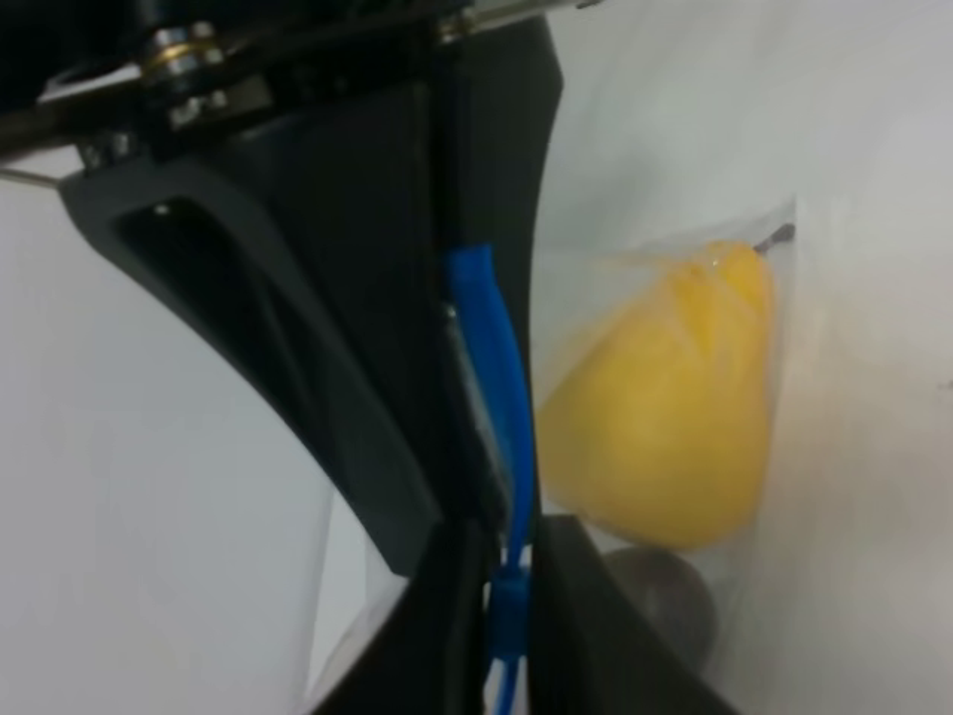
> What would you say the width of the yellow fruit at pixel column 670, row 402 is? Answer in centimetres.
5.8
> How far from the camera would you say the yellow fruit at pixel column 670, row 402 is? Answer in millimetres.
228
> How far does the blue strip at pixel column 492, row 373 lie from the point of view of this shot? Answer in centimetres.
11.8
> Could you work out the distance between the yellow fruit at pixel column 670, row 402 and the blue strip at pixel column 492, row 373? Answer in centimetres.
12.0
